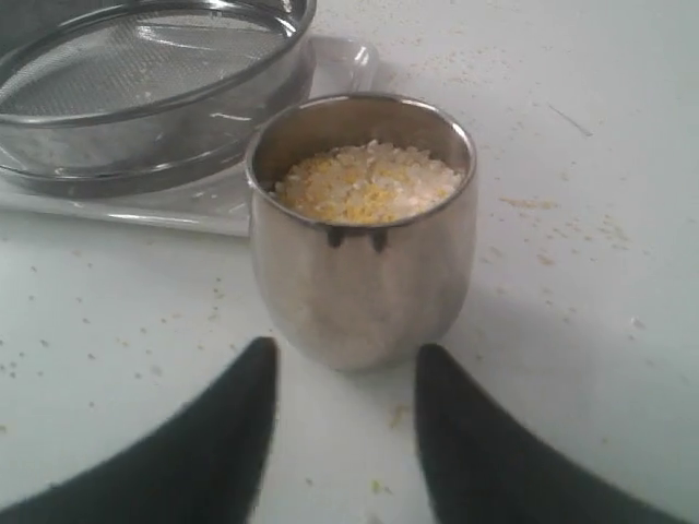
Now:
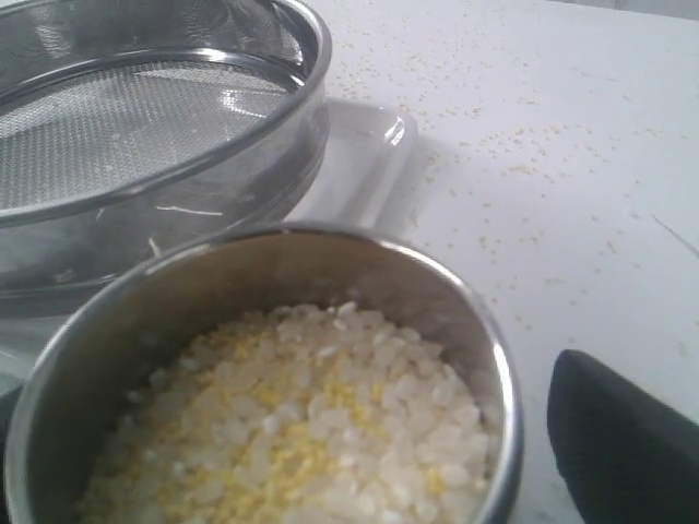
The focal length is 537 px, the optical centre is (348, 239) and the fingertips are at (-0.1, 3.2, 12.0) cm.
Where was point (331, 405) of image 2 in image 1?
[382, 177]
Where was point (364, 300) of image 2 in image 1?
[380, 139]
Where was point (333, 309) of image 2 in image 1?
[364, 145]
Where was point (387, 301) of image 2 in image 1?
[393, 137]
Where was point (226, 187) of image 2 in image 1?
[257, 96]
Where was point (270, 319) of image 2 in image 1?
[329, 154]
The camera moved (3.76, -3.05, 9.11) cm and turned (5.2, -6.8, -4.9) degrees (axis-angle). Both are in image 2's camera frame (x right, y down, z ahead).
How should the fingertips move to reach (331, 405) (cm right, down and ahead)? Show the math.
In image 1: (382, 177)
Lens distortion: small
With the camera's turn undone = (382, 177) rotated by (-5.2, 6.8, 4.9) degrees = (450, 231)
Parallax in y = 231 − 405 = -174 px
Pixels from centre = 231 − 239 = -8 px
Depth = (focal length × move down − pixels from centre × move ahead) / parallax = (537 × (-3.05) − (-8) × 9.11) / (-174) = (-1637.85 − (-72.88)) / (-174) = -1564.97 / (-174) = 9.0 cm
Right of the camera = (x − centre x) × depth / focal length = (331 − 348) × 9.0 / 537 = -0.3 cm
Down from the camera = (y − centre y) × depth / focal length = (405 − 239) × 9.0 / 537 = 2.8 cm
Offset = (right, down, depth) − fingertips = (-0.3, 2.8, 9.0) − (-0.1, 3.2, 12.0) = (-0.2, -0.4, -3.0) cm
Between the fingers? maybe
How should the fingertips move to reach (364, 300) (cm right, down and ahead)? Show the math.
In image 1: (380, 139)
Lens distortion: small
With the camera's turn undone = (380, 139) rotated by (-5.2, 6.8, 4.9) degrees = (450, 193)
Parallax in y = 193 − 300 = -107 px
Pixels from centre = 193 − 239 = -46 px
Depth = (focal length × move down − pixels from centre × move ahead) / parallax = (537 × (-3.05) − (-46) × 9.11) / (-107) = (-1637.85 − (-419.06)) / (-107) = -1218.79 / (-107) = 11.4 cm
Right of the camera = (x − centre x) × depth / focal length = (364 − 348) × 11.4 / 537 = 0.3 cm
Down from the camera = (y − centre y) × depth / focal length = (300 − 239) × 11.4 / 537 = 1.3 cm
Offset = (right, down, depth) − fingertips = (0.3, 1.3, 11.4) − (-0.1, 3.2, 12.0) = (0.4, -1.9, -0.6) cm
Between the fingers? no
